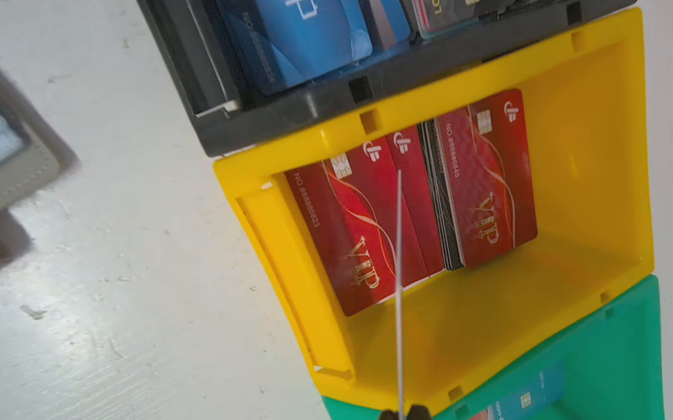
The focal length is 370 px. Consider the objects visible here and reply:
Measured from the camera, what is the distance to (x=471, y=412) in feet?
0.496

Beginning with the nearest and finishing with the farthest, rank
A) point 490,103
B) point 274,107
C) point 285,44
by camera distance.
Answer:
point 274,107 → point 285,44 → point 490,103

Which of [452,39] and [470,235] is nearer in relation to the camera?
[452,39]

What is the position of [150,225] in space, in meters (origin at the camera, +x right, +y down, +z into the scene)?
(-0.086, 0.008, 0.188)

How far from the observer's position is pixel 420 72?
4.78 inches

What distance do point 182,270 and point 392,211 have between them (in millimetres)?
111

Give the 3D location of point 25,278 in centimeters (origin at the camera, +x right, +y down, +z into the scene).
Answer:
(-13.4, 2.9, 18.1)

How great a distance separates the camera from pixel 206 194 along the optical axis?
190mm

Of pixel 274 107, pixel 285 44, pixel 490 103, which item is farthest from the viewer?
pixel 490 103

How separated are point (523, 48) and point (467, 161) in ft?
0.242

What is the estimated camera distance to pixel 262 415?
21.7cm

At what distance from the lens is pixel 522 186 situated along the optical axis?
0.208 m

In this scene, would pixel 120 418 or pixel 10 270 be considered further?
pixel 120 418

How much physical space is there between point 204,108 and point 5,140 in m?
0.085

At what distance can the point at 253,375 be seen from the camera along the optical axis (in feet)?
0.694

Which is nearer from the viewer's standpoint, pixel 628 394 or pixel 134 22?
pixel 134 22

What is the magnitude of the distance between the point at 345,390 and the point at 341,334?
2.4 centimetres

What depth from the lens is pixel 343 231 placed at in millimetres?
193

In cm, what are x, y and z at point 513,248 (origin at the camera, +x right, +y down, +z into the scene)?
(11.2, 2.2, 21.6)

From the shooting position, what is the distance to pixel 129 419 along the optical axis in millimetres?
202

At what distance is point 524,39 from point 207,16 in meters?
0.113

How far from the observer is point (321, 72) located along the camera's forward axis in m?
0.169

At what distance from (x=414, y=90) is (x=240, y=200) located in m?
0.078
